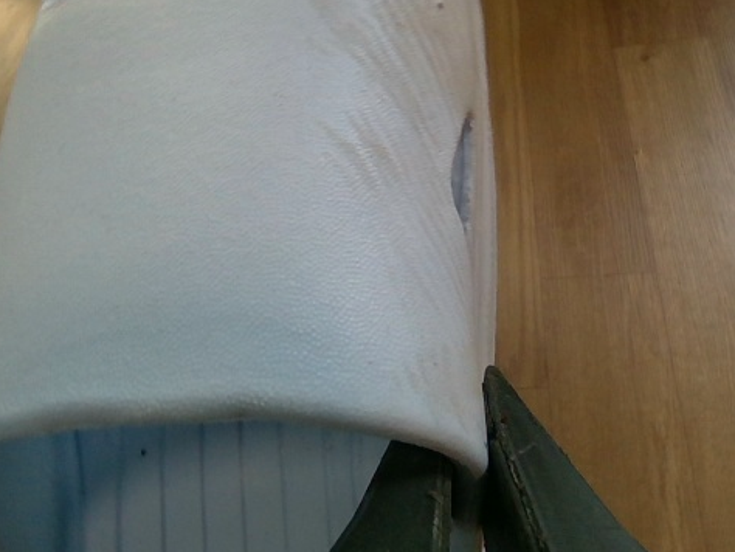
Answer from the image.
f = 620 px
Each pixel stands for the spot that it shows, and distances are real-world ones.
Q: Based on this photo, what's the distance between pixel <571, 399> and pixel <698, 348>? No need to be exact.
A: 12 cm.
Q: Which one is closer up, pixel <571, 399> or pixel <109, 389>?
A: Pixel <109, 389>.
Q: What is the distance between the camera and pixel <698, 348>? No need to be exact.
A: 51 cm.
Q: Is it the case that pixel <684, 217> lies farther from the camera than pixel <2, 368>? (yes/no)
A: Yes.
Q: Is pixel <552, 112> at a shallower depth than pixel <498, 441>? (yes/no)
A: No.
